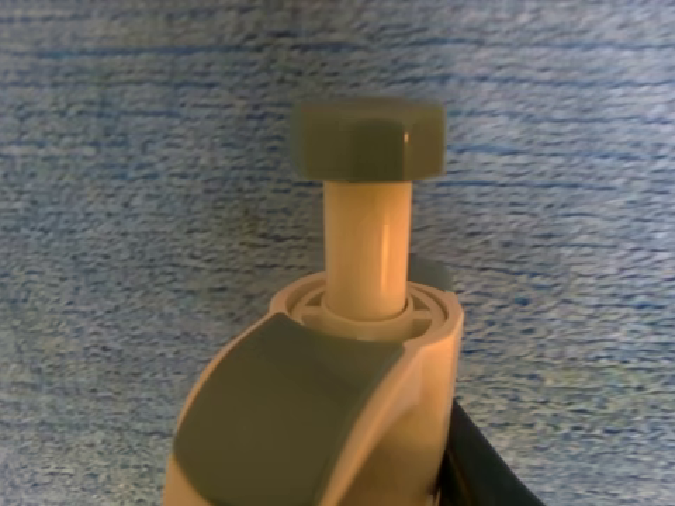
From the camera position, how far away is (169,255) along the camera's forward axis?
12.3 centimetres

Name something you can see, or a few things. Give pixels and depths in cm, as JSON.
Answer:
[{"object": "pipette", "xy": [355, 353], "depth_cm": 6.9}]

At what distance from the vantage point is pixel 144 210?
0.12m

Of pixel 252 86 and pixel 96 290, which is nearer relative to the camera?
pixel 252 86

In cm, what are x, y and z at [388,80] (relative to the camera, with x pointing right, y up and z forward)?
(1.1, 3.8, 10.1)

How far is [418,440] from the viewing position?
0.07 m

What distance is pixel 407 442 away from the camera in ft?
0.21

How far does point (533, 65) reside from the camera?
96 millimetres

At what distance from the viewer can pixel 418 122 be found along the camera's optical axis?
66mm

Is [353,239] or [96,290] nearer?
[353,239]

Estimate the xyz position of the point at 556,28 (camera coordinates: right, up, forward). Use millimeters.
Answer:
(45, 47, 93)

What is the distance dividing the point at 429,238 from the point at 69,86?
0.313ft

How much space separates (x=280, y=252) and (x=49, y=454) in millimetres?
112

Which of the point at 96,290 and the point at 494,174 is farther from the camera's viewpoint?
the point at 96,290

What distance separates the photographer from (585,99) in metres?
0.10

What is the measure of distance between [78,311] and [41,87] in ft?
0.20

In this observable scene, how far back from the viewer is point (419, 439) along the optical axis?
0.07 metres

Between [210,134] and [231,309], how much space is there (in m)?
0.05
